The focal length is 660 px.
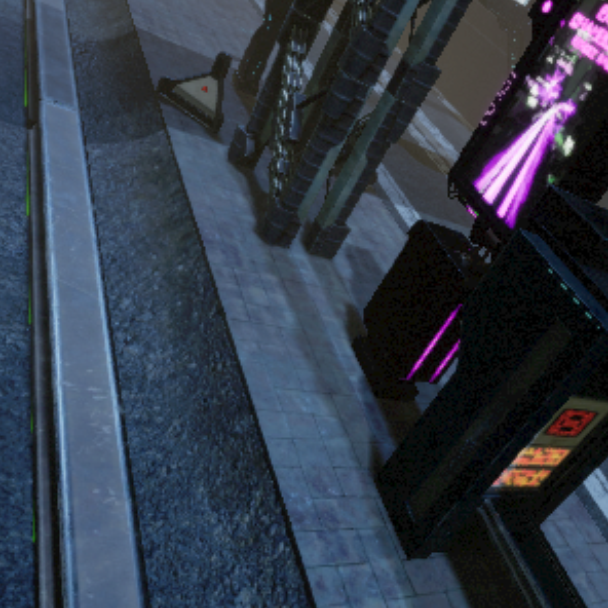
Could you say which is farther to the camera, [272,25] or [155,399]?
[272,25]

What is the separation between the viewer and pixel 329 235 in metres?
11.4

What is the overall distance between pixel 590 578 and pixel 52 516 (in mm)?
6436

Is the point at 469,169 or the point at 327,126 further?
the point at 327,126

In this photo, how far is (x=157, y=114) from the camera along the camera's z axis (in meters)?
13.7

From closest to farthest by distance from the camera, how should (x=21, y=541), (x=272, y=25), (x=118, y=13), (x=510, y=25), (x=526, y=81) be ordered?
1. (x=21, y=541)
2. (x=526, y=81)
3. (x=272, y=25)
4. (x=118, y=13)
5. (x=510, y=25)

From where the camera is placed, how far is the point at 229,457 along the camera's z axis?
7.76m

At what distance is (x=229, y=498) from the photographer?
7.40 meters

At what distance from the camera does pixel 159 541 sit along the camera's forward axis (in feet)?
23.4

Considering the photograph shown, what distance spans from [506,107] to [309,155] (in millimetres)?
3397

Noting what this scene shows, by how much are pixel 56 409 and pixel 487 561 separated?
508 centimetres

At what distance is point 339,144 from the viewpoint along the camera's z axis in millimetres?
10358

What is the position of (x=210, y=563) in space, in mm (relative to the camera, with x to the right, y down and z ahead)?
(-907, 2689, 6917)

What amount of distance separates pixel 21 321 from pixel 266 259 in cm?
355

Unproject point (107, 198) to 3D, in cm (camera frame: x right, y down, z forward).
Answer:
(-321, -177, 1204)

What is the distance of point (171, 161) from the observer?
12.4 m

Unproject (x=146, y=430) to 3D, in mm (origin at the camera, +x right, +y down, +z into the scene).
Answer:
(-1804, 1534, 8260)

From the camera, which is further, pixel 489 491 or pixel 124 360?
pixel 124 360

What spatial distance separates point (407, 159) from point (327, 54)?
7429 mm

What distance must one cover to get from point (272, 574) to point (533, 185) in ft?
16.9

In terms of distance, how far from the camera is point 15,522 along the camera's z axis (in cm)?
688

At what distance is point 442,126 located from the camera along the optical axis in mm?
24904

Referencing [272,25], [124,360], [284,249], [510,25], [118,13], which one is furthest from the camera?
[510,25]
